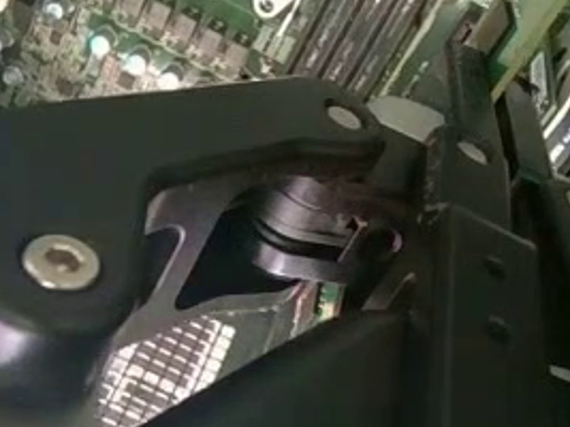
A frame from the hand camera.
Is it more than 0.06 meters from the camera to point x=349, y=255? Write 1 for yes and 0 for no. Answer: 1
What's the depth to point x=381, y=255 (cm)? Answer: 11.7 centimeters
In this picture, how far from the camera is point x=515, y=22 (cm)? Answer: 15.4 centimeters
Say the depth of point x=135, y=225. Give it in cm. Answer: 8.3 centimeters
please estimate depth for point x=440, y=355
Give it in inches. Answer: 3.1 inches
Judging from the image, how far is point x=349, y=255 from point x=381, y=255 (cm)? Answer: 0.5 centimeters
